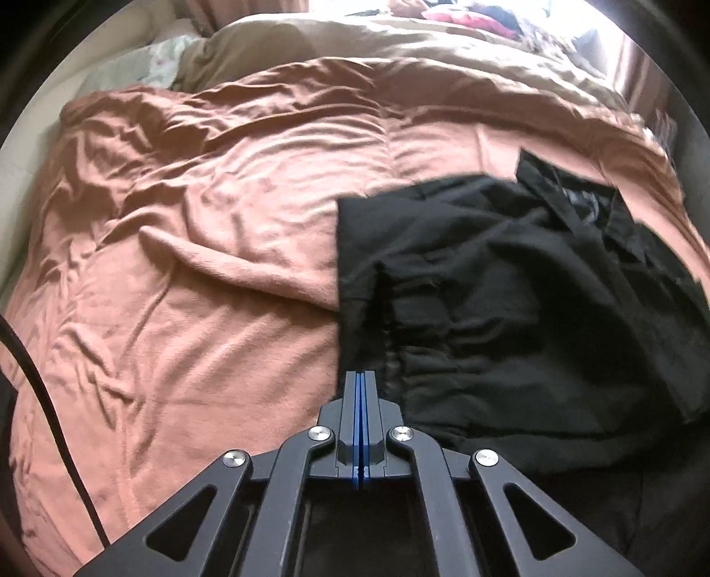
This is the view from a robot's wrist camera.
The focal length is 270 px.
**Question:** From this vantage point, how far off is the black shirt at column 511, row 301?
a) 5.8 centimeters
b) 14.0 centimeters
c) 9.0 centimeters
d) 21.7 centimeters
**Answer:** b

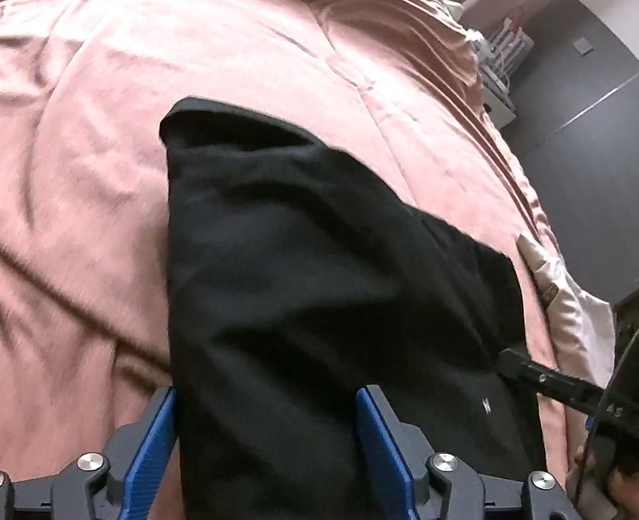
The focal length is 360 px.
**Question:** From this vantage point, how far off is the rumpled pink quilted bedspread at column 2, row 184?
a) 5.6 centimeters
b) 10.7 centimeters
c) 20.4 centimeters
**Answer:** b

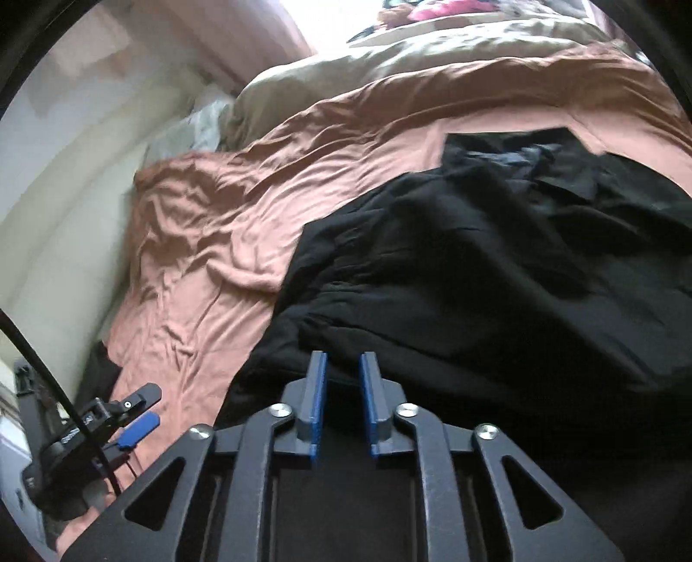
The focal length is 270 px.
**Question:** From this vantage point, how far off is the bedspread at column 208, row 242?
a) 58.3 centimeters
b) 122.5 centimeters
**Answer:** a

